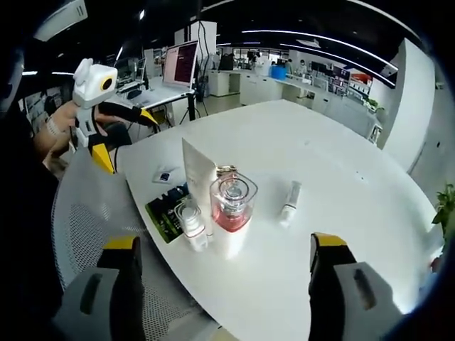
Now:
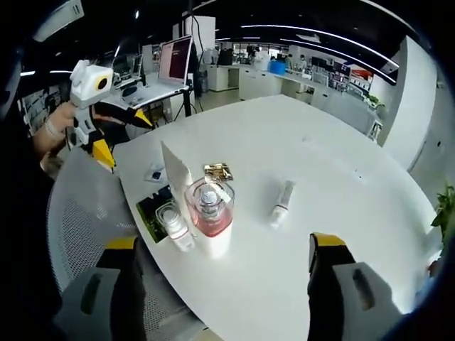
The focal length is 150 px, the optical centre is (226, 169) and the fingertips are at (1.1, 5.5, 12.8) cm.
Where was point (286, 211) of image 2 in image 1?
[295, 211]
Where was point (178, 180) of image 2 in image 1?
[200, 176]
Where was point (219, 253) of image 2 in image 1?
[234, 252]
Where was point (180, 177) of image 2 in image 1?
[203, 173]
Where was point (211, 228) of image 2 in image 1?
[232, 223]
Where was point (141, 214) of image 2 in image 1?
[150, 215]
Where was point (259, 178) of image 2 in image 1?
[266, 179]
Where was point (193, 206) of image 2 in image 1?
[217, 201]
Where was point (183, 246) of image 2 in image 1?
[197, 245]
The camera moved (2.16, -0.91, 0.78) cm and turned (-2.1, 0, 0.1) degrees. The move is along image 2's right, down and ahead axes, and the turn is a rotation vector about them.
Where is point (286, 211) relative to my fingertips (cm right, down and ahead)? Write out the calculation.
In image 1: (295, 211)
Lens distortion: small
Without the rotation = (295, 211) rotated by (2.1, 0, -0.1) degrees = (294, 205)
Parallax in x = 294 − 286 = 8 px, too small to triangulate
Estimated depth ≈ 26.7 cm
Right of the camera ≈ 11.6 cm
Down from the camera ≈ 8.2 cm
Offset = (right, down, depth) − fingertips = (11.6, 8.2, 26.7) − (1.1, 5.5, 12.8) = (10.5, 2.7, 13.9) cm
Between the fingers? no
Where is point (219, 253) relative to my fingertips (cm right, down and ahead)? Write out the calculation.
In image 1: (234, 252)
Lens distortion: too large to triangulate
Estimated depth ≈ 21.4 cm
Right of the camera ≈ -1.2 cm
Down from the camera ≈ 13.6 cm
Offset = (right, down, depth) − fingertips = (-1.2, 13.6, 21.4) − (1.1, 5.5, 12.8) = (-2.3, 8.1, 8.6) cm
Between the fingers? no
